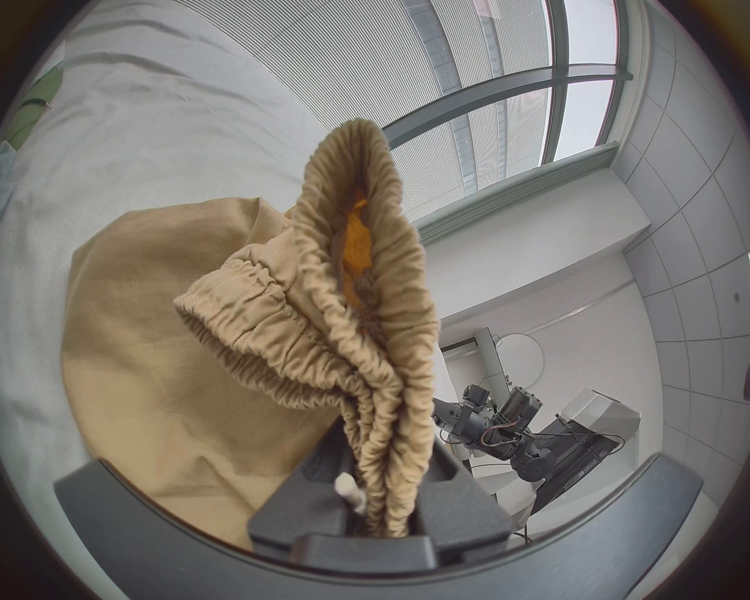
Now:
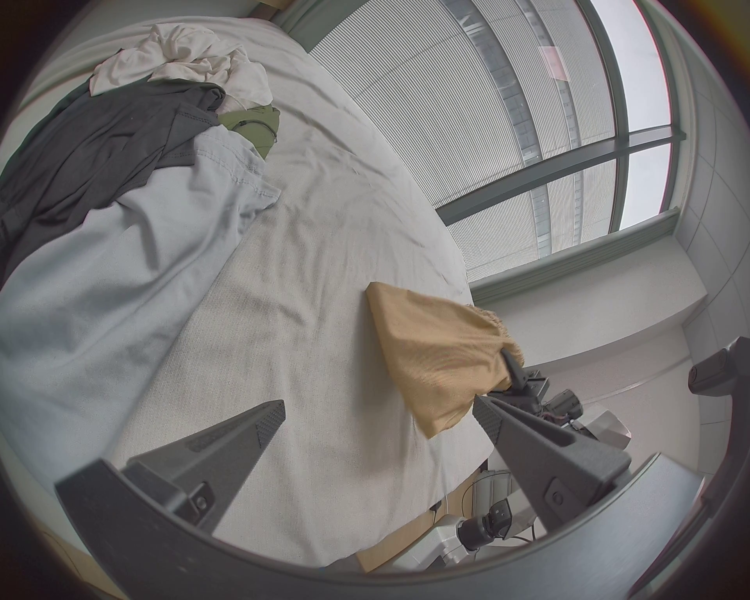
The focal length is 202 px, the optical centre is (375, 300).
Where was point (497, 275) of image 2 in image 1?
[424, 221]
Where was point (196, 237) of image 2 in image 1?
out of view
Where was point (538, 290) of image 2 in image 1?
[469, 232]
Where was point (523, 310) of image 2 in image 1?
[456, 254]
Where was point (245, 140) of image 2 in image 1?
out of view
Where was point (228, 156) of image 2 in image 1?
out of view
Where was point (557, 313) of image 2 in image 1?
[491, 253]
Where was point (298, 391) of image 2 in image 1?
out of view
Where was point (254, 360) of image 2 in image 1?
out of view
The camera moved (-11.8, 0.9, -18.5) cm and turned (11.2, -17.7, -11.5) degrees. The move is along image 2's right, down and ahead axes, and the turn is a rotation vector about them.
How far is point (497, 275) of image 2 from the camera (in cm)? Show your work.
In image 1: (424, 221)
Lens distortion: too large to triangulate
Depth ~ 171.9 cm
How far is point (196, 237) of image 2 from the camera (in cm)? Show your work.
In image 1: out of view, so can't triangulate
Depth ~ 14.2 cm
